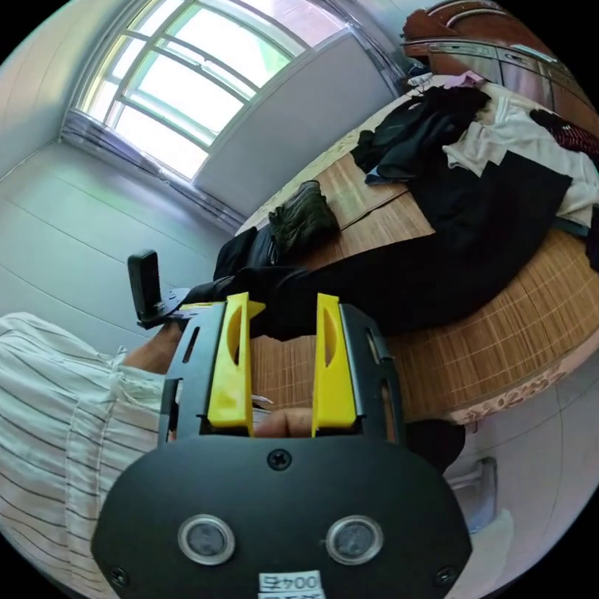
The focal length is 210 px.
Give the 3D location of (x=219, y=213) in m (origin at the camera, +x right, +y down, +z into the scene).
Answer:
(-1.227, -1.347, 2.932)

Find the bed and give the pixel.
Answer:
[518, 343]

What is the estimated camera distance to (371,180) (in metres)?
0.982

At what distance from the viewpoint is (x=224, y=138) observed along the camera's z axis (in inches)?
79.32

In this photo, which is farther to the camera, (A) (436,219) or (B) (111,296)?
(B) (111,296)

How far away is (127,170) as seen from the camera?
1955 millimetres

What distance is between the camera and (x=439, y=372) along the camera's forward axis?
0.492 m

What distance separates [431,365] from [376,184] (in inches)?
36.81

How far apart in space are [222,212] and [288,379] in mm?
2879

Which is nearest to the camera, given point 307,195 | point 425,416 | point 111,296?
point 425,416

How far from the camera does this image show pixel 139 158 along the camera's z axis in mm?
1928

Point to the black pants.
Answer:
[459, 247]

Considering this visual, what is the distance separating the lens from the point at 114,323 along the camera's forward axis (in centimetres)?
152.6

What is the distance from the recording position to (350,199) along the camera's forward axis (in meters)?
1.098

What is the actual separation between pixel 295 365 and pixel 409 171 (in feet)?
3.401

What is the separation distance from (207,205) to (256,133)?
4.418 ft

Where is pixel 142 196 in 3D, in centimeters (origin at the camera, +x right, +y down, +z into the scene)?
(-213.1, -144.8, 212.3)

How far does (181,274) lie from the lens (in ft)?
7.718

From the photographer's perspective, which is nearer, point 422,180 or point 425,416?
point 425,416
